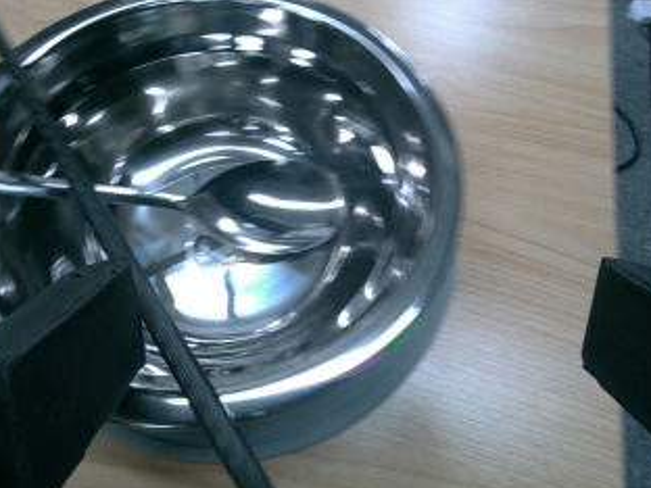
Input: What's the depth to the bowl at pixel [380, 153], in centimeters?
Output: 14.9 cm
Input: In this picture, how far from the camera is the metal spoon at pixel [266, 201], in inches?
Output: 6.0 in
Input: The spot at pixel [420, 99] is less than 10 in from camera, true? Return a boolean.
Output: true
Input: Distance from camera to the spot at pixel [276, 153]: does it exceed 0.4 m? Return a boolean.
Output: false
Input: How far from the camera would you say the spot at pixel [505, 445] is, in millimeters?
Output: 141 mm
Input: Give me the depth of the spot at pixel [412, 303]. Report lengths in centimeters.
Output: 10.7 cm
